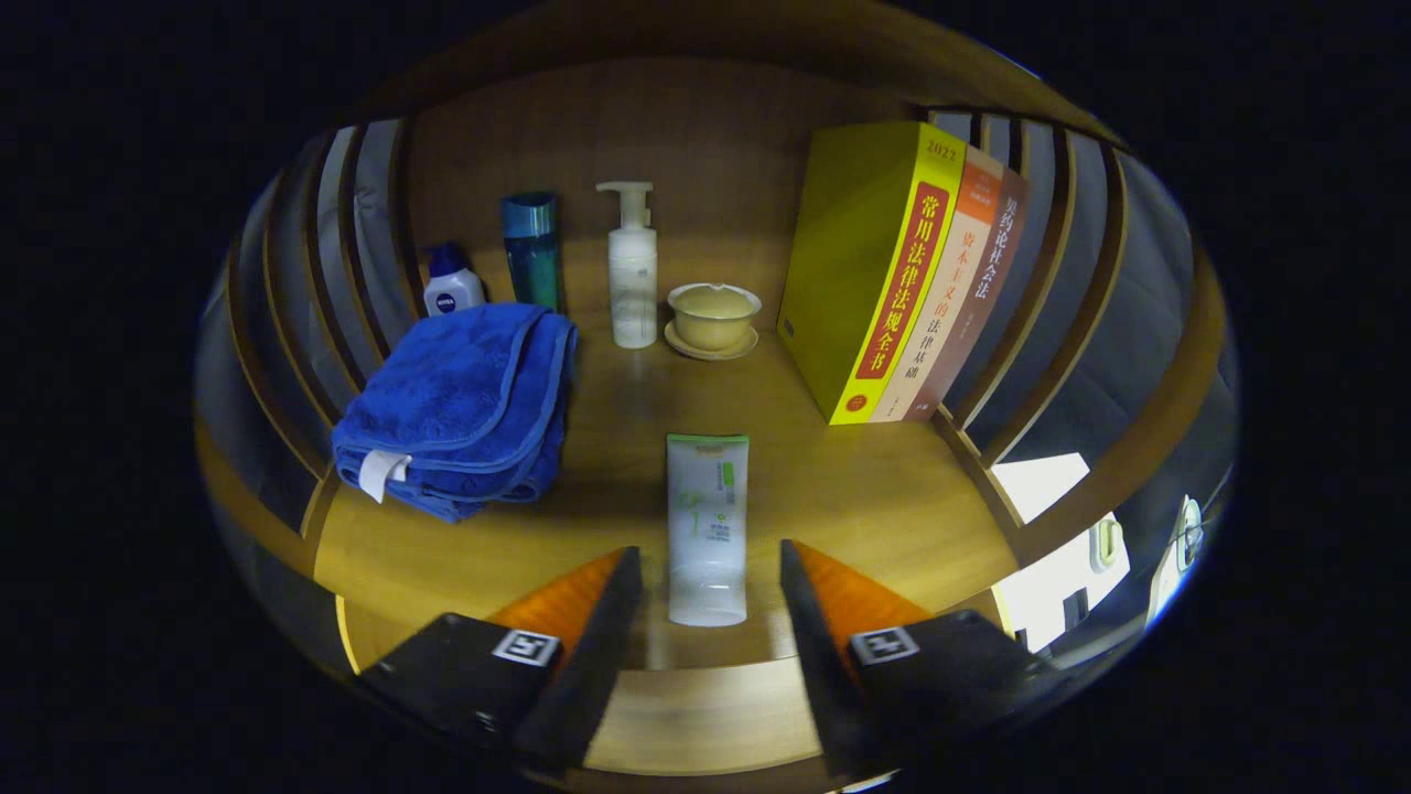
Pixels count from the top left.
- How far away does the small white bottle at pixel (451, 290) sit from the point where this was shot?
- 26.3cm
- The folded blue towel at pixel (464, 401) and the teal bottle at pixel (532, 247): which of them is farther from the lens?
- the teal bottle
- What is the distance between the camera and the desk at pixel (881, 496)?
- 23.0cm
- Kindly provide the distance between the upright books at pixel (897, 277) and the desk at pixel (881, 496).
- 17.0cm
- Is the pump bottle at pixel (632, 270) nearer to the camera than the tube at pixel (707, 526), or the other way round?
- the tube
